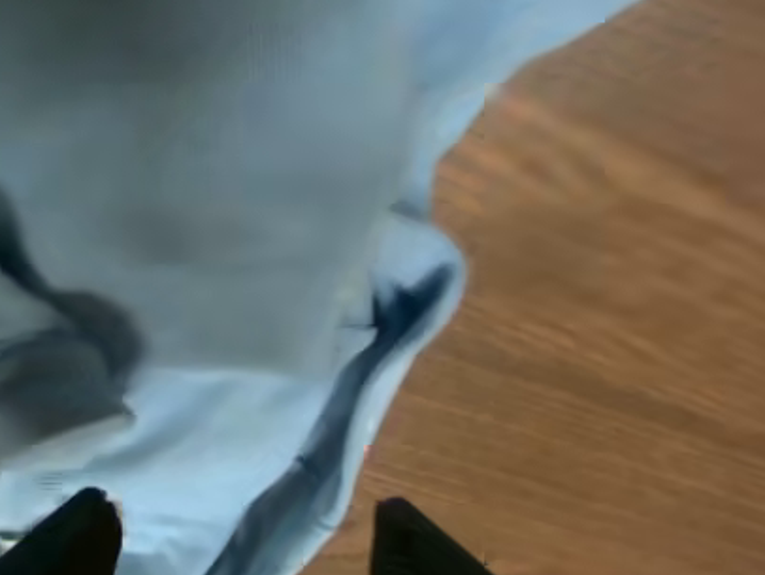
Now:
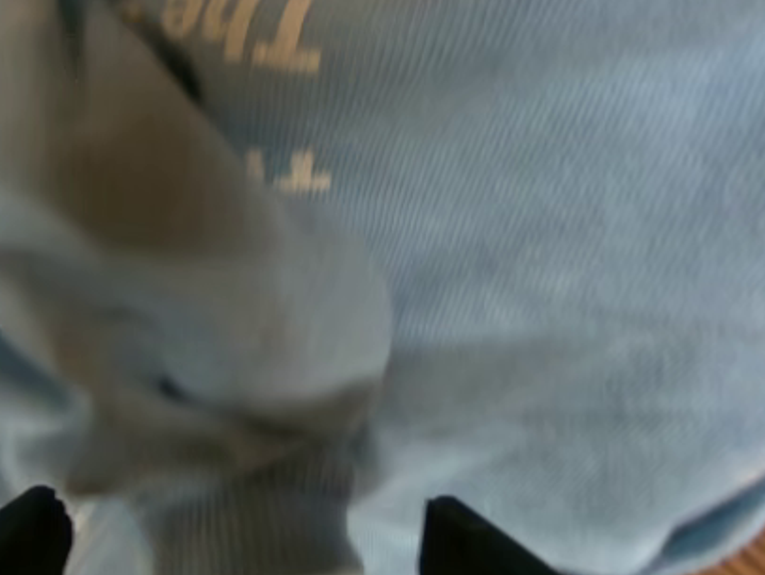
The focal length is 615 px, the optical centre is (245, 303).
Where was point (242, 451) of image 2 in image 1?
[40, 344]
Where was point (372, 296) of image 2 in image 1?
[97, 195]
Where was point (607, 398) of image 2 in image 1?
[339, 224]
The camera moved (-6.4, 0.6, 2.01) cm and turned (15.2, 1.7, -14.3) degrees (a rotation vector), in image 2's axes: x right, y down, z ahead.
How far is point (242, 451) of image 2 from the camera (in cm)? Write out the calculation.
Match in image 1: (40, 344)
Lens distortion: small
Corrected for the turn = (40, 344) rotated by (-15.2, -1.7, 14.3) degrees = (-15, 456)
Disparity in x = -15 − 242 = -257 px
Pixels from centre = -15 − 245 = -260 px
Depth = (focal length × move right − pixels from centre × move ahead) ÷ disparity = (615 × (-6.4) − (-260) × 2.01) ÷ (-257) = (-3936 − (-522.6)) ÷ (-257) = -3413.4 ÷ (-257) = 13.3 cm
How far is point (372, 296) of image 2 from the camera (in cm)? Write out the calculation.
Match in image 1: (97, 195)
Lens distortion: small
Corrected for the turn = (97, 195) rotated by (-15.2, -1.7, 14.3) degrees = (91, 322)
Disparity in x = 91 − 372 = -281 px
Pixels from centre = 91 − 245 = -154 px
Depth = (focal length × move right − pixels from centre × move ahead) ÷ disparity = (615 × (-6.4) − (-154) × 2.01) ÷ (-281) = (-3936 − (-309.54)) ÷ (-281) = -3626.46 ÷ (-281) = 12.9 cm
